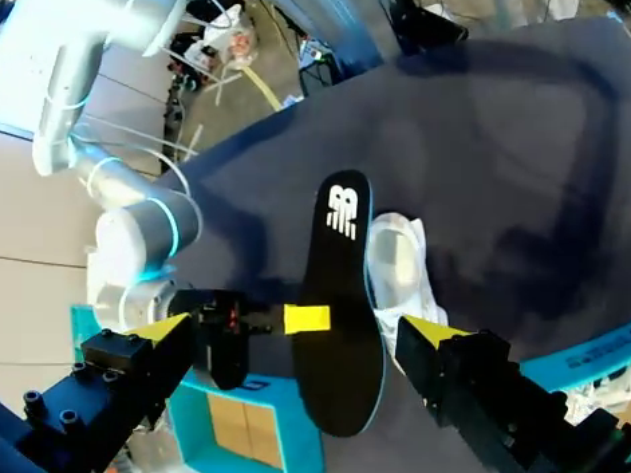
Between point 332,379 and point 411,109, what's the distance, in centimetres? 50.0 centimetres
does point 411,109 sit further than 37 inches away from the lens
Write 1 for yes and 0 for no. 0
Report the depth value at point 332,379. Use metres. 0.231 metres
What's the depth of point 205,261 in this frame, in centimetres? 74.2 centimetres
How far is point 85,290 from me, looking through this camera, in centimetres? 150.5 centimetres
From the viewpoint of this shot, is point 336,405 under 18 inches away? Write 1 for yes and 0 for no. 1
